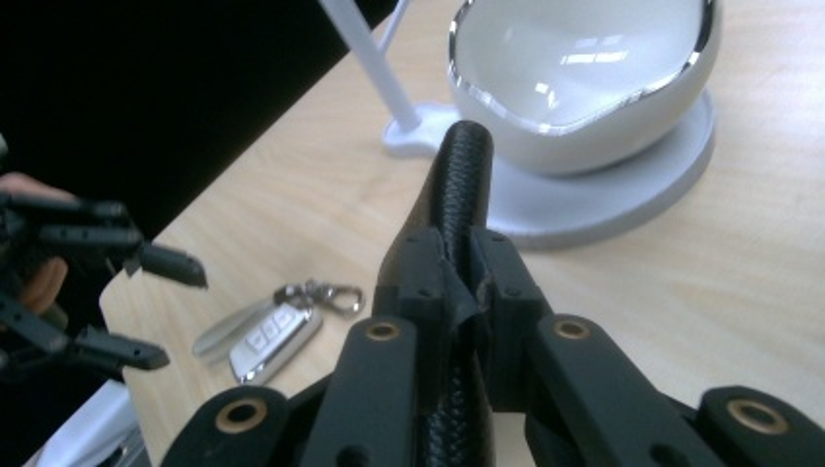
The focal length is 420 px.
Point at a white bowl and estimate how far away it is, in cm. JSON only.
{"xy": [580, 72], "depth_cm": 25.1}
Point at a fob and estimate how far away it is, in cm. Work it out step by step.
Position in the image: (277, 337)
Edges: (235, 377), (303, 310)
Span in the image = √((303 - 235)² + (377 - 310)²) = 95 px
True span ≈ 6.0 cm
Depth = focal length × true span / span in the image = 420 × 6.0 / 95 = 26.5 cm
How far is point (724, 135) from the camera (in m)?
0.238
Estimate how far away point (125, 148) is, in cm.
75.9
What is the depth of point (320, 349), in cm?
27.8
